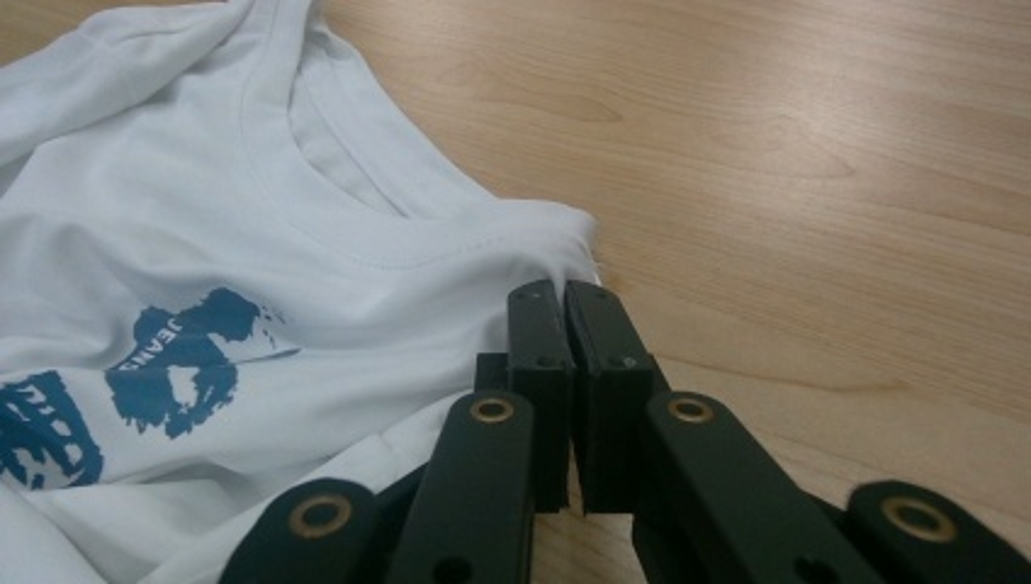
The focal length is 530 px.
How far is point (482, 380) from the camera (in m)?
0.080
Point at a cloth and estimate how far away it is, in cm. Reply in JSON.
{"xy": [263, 264], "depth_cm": 12.7}
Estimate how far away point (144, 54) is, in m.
0.173
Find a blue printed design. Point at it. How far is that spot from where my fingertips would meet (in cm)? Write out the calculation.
Where the fingertips would meet: pixel (556, 322), depth ~ 11.2 cm
Blue printed design: pixel (52, 456), depth ~ 9.5 cm
Ahead = object depth - fingertip depth = 9.5 - 11.2 = -1.7 cm
Right of the fingertips ~ -9.3 cm
Down from the fingertips ~ 2.3 cm
Total distance = sqrt(ahead**2 + right**2 + down**2) = sqrt((-1.7)**2 + (-9.3)**2 + 2.3**2) = 9.7 cm
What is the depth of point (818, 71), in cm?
17.1
